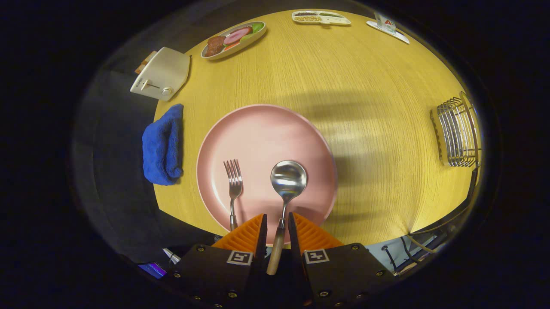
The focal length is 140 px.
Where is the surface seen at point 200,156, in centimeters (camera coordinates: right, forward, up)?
(-11.7, 19.1, 0.6)

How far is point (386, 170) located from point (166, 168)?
0.37m

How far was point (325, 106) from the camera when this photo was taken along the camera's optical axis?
16.3 cm

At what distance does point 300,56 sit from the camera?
0.555 ft

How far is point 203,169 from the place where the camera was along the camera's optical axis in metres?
0.20

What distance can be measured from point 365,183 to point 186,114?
0.36m

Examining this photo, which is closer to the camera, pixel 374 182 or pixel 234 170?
pixel 374 182

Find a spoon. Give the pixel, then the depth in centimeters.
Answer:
[287,180], 16.5 centimeters

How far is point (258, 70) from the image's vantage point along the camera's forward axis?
0.635 feet

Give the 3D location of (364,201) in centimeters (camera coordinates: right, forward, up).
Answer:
(11.1, 15.0, -6.0)

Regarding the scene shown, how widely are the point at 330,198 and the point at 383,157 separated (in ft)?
0.30

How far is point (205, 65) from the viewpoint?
243 millimetres

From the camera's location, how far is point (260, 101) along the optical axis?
192mm

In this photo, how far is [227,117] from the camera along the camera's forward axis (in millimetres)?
181

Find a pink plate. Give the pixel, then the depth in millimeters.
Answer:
(258,133), 182 millimeters

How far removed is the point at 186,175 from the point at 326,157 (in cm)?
26.9

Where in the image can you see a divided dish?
(319, 17)

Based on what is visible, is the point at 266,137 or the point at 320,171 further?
the point at 266,137

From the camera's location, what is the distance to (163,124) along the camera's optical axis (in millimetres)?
202

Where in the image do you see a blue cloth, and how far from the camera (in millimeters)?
(163, 145), 209 millimeters

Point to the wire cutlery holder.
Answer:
(457, 133)

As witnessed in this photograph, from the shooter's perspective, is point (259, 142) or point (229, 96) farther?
point (229, 96)

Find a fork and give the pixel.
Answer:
[233,184]
